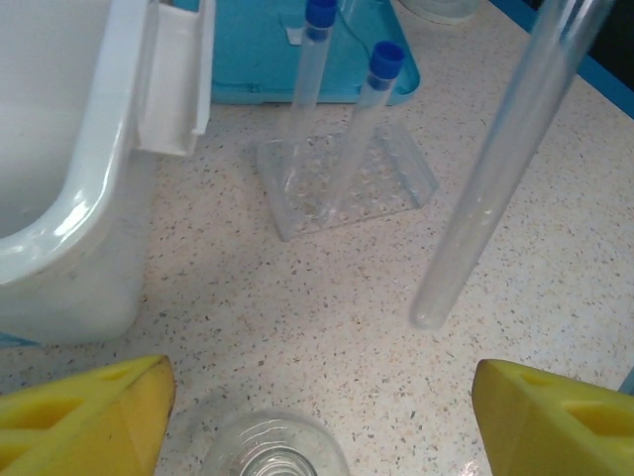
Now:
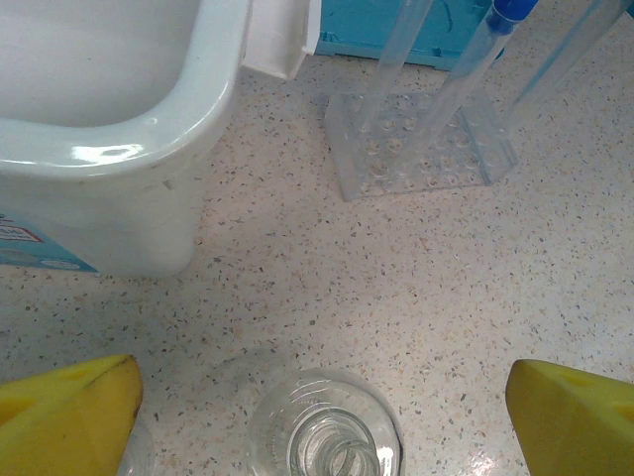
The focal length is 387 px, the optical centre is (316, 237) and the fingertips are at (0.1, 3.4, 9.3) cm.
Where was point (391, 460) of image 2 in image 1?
out of view
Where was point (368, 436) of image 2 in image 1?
[308, 471]
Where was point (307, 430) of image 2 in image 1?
[252, 474]
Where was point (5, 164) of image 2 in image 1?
out of view
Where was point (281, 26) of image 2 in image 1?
[179, 105]
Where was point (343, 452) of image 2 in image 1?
out of view
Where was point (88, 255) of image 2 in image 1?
[26, 333]
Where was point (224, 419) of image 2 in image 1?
[181, 473]
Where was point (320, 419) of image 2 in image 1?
[263, 461]
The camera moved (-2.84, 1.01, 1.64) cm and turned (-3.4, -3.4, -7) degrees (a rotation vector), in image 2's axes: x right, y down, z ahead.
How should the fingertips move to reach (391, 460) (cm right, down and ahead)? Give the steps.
In image 1: out of view, so can't triangulate
Estimated depth ≈ 18.4 cm
Right of the camera = (x - centre x) * depth / focal length = (391 - 316) * 18.4 / 387 = 3.6 cm
Down from the camera = (y - centre y) * depth / focal length = (460 - 237) * 18.4 / 387 = 10.6 cm
Offset = (right, down, depth) - fingertips = (3.6, 10.6, 18.4) - (0.1, 3.4, 9.3) = (3.5, 7.2, 9.1) cm
Between the fingers? no
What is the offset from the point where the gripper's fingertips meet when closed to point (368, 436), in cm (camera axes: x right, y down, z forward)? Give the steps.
In image 1: (308, 471)
Lens distortion: small
With the camera's turn undone = (308, 471) rotated by (3.4, 3.4, 7) degrees = (305, 439)
Disparity in x = 305 - 368 = -63 px
Pixels from centre = 305 - 316 = -11 px
Depth = (focal length * move right - pixels from centre * move ahead) / disparity = (387 * (-2.84) - (-11) * 1.64) / (-63) = (-1099.08 - (-18.04)) / (-63) = -1081.04 / (-63) = 17.2 cm
Right of the camera = (x - centre x) * depth / focal length = (368 - 316) * 17.2 / 387 = 2.3 cm
Down from the camera = (y - centre y) * depth / focal length = (436 - 237) * 17.2 / 387 = 8.8 cm
Offset = (right, down, depth) - fingertips = (2.3, 8.8, 17.2) - (0.1, 3.4, 9.3) = (2.2, 5.4, 7.9) cm
Between the fingers? no
